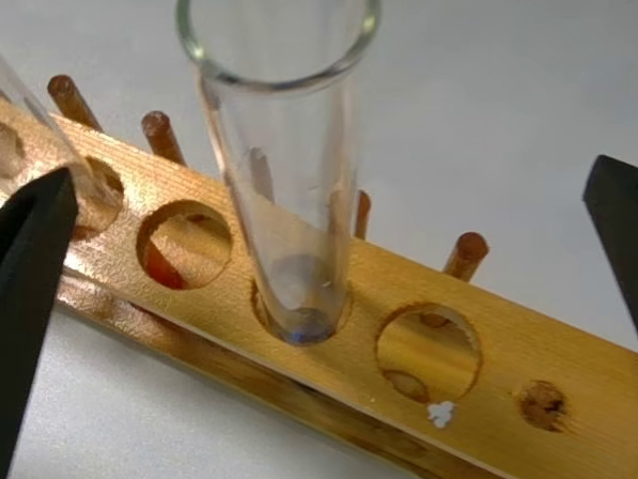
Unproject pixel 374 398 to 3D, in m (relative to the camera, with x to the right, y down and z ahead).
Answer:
(0.011, 0.033, 0.147)

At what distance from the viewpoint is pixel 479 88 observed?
27.9 centimetres

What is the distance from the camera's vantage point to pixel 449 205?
259 millimetres

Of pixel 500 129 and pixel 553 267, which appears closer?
pixel 553 267

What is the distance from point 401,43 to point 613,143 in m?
0.092

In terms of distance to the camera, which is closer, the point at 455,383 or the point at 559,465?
the point at 559,465

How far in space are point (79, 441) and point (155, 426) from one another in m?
0.025

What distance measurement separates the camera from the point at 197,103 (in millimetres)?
277

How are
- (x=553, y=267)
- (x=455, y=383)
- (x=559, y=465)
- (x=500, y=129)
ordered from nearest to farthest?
1. (x=559, y=465)
2. (x=455, y=383)
3. (x=553, y=267)
4. (x=500, y=129)

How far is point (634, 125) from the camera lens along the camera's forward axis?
272 millimetres

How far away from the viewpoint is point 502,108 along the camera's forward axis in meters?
0.275

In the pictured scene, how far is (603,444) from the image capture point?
0.143m

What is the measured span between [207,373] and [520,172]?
0.447 feet

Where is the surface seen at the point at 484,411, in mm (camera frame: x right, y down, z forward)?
(33, 35, 146)

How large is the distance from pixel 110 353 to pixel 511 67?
19.0 cm

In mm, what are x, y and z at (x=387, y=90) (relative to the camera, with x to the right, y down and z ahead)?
(27, -60, 279)

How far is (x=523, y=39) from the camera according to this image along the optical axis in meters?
0.288

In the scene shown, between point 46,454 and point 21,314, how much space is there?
0.147m

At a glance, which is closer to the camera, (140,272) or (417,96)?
(140,272)

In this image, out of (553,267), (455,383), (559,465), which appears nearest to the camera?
(559,465)

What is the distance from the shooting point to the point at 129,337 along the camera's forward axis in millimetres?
232

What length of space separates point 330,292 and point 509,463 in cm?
5.2

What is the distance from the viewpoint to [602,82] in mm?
280
